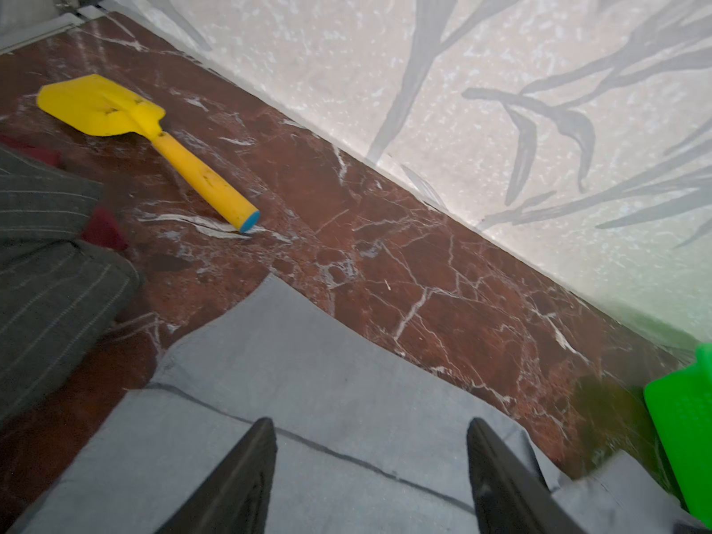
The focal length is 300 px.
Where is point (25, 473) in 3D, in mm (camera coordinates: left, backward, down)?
(175, -169, 102)

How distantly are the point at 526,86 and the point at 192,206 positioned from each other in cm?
37.4

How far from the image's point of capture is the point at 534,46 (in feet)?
0.995

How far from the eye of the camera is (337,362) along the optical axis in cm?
26.5

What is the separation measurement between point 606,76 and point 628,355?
1.315 ft

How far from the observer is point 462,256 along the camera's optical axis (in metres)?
0.405

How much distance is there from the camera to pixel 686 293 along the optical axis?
1.539ft

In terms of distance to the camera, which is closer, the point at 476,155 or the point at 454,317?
the point at 454,317

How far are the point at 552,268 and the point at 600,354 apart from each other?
0.142m

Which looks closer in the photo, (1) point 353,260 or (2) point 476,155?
(1) point 353,260

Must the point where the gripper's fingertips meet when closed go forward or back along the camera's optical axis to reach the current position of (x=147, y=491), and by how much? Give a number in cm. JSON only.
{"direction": "forward", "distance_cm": 8.1}

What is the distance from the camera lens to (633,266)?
459mm

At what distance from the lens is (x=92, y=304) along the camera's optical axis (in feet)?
0.530

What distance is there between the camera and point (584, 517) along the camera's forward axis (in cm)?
27.6

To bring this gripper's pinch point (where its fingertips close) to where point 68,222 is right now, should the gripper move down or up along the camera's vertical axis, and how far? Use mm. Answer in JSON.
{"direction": "up", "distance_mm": 74}

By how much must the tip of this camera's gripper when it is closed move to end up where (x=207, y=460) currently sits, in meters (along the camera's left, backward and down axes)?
(0.098, -0.101, 0.064)

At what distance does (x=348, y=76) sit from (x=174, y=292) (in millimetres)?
306

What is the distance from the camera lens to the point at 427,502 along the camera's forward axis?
0.240m

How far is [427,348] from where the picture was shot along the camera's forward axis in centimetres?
31.2

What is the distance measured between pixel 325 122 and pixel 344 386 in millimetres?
334

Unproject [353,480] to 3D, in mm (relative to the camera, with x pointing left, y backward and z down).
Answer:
(1, -226, 150)

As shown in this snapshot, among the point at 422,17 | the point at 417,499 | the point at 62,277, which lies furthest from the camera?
the point at 422,17

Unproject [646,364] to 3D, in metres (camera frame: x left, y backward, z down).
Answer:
(-0.484, -0.471, 0.151)

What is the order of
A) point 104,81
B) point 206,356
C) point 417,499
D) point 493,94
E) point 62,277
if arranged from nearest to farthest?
1. point 62,277
2. point 206,356
3. point 417,499
4. point 104,81
5. point 493,94

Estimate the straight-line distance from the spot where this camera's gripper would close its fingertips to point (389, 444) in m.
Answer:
0.179

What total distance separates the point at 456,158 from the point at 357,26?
195 mm

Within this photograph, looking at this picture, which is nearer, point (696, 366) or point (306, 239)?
point (306, 239)
